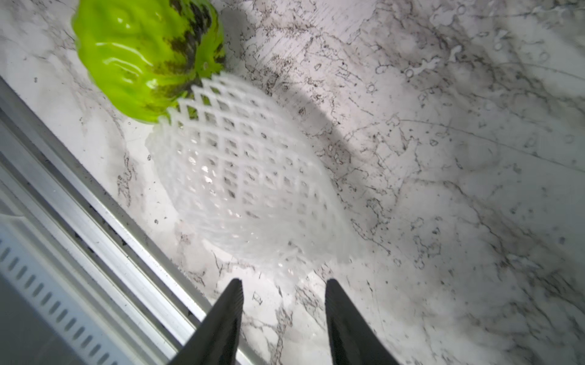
Prompt: How long would a straight line from pixel column 143, row 306 to pixel column 187, row 226 be? Answer in inches. Reply in plain English.
Response: Going straight from pixel column 143, row 306 to pixel column 187, row 226 covers 3 inches.

Prompt: So how far away from us is pixel column 147, row 109 in this picture? Answer in inches. Reply in plain English.
Response: In camera coordinates, pixel column 147, row 109 has a depth of 4 inches.

Prompt: Do you think pixel column 48, row 112 or pixel column 401, row 23 is closer to the camera? Reply in plain English.
Response: Out of pixel column 48, row 112 and pixel column 401, row 23, closest to the camera is pixel column 401, row 23.

Prompt: From where this photo was taken, how far away is pixel column 143, row 306? Answer in inches. Reply in plain English.
Response: Pixel column 143, row 306 is at a depth of 7 inches.

Prompt: I'd like the distance from the camera to pixel column 363, row 180. Answer in inches. Reply in plain English.
Response: Pixel column 363, row 180 lies at roughly 6 inches from the camera.

Prompt: What is the distance between the camera and pixel column 187, row 226? Answer in inches. Reply in plain English.
Response: As far as I can tell, pixel column 187, row 226 is 7 inches from the camera.

Prompt: What's the distance from my viewpoint to pixel column 313, row 344? Answer in inches. Reply in plain English.
Response: The camera is separated from pixel column 313, row 344 by 7 inches.

